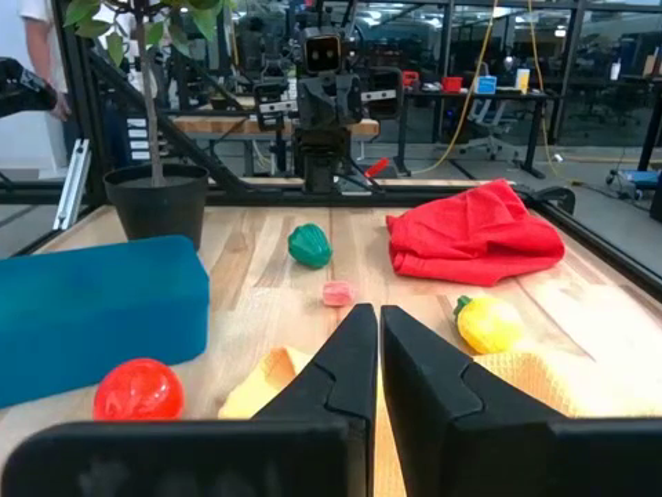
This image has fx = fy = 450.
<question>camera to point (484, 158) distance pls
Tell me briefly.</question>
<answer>The range from the camera to point (484, 158) is 4.901 meters.</answer>
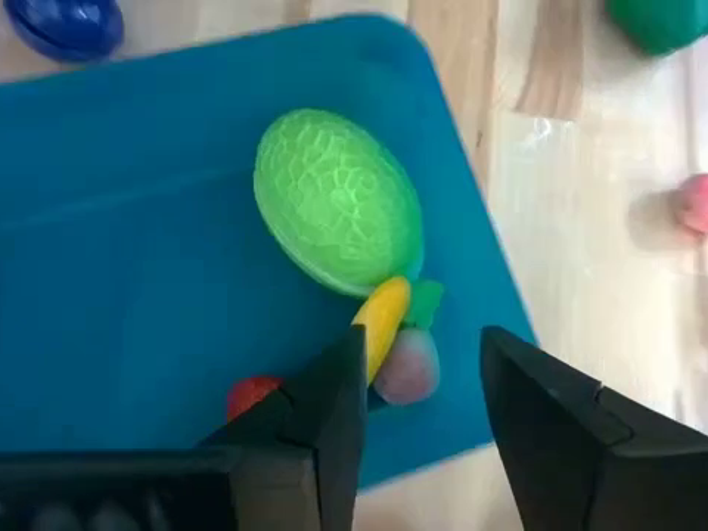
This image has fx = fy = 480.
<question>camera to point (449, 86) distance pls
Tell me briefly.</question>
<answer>The range from the camera to point (449, 86) is 0.213 meters.</answer>
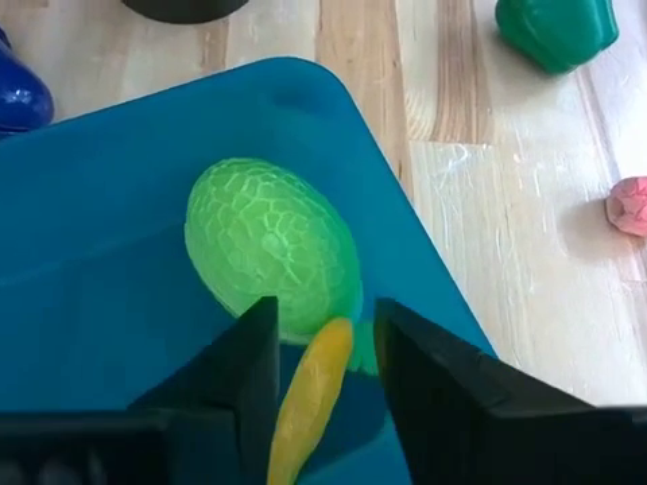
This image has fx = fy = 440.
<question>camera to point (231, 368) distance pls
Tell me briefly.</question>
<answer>The range from the camera to point (231, 368) is 0.069 meters.</answer>
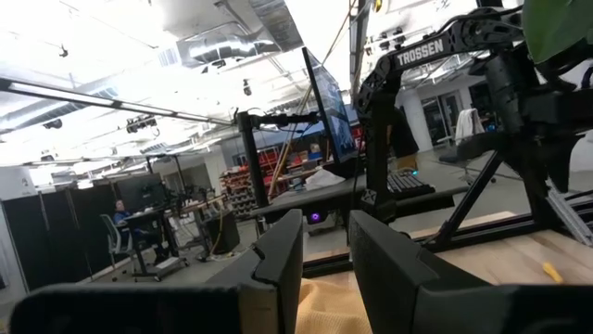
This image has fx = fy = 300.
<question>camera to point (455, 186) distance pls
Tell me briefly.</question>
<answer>The range from the camera to point (455, 186) is 1.029 meters.</answer>
